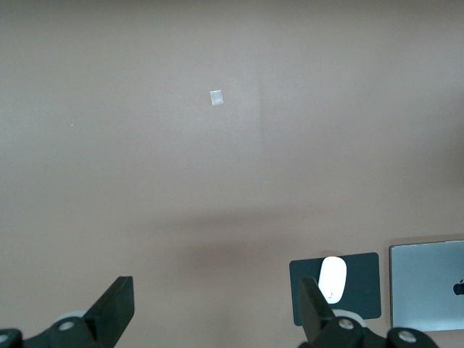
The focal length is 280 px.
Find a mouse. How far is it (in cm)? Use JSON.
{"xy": [332, 277], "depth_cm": 64.2}
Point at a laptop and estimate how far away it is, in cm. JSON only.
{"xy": [425, 270], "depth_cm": 64.6}
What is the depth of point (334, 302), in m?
0.653
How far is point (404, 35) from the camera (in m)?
0.589
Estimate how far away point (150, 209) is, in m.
0.635
